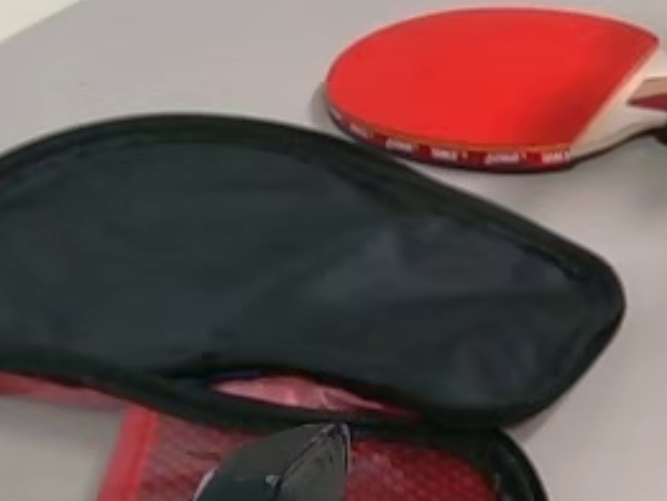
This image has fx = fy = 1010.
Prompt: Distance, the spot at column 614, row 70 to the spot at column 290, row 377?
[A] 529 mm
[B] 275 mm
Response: B

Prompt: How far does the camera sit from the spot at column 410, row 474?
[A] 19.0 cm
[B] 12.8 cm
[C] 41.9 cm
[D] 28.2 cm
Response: D

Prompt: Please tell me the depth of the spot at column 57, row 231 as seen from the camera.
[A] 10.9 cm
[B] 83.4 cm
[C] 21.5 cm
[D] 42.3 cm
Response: D

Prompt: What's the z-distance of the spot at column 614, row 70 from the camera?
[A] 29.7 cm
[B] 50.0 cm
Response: B

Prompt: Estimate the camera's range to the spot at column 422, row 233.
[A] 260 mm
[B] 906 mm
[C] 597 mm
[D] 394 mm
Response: D

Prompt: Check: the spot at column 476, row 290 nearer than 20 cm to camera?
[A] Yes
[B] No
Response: B

